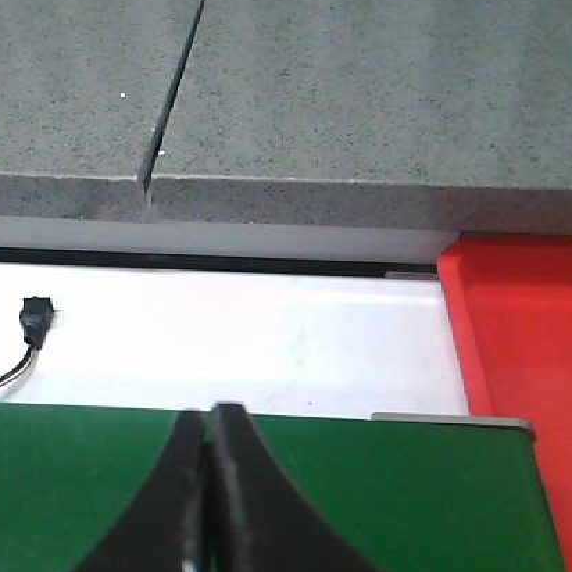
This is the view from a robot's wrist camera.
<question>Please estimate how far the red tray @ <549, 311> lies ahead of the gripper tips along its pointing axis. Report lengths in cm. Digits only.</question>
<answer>34.9</answer>
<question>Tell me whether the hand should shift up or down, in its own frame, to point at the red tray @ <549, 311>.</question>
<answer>down</answer>
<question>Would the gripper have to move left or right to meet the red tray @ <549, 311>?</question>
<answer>right</answer>
